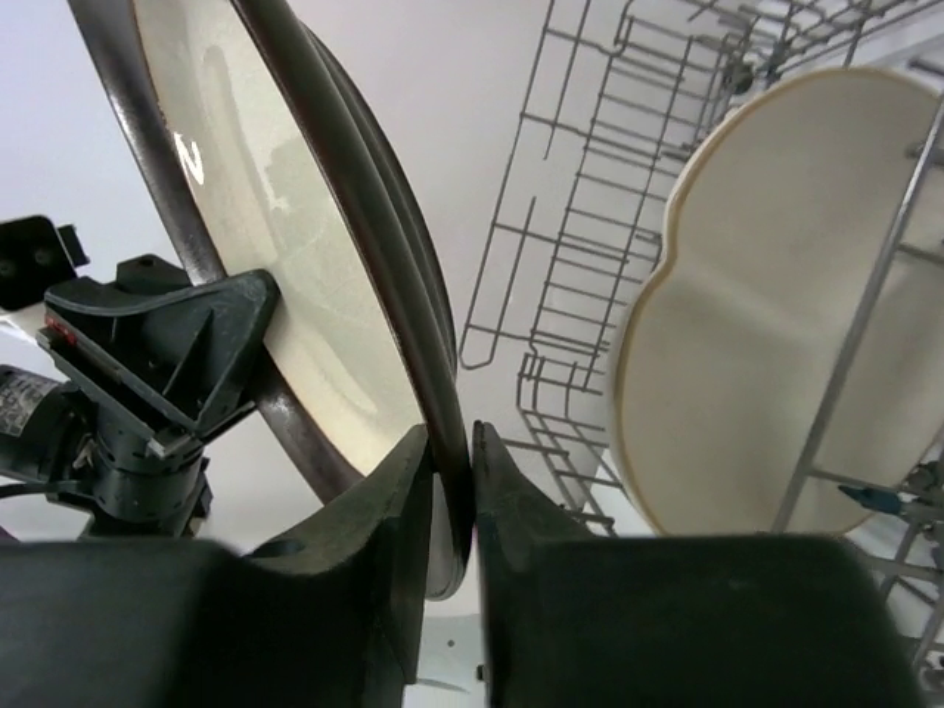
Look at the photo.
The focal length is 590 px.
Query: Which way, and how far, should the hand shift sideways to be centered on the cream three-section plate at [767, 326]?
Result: Around 11.6 centimeters to the right.
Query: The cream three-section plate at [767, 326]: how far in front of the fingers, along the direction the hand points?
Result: Still 6.8 centimeters.
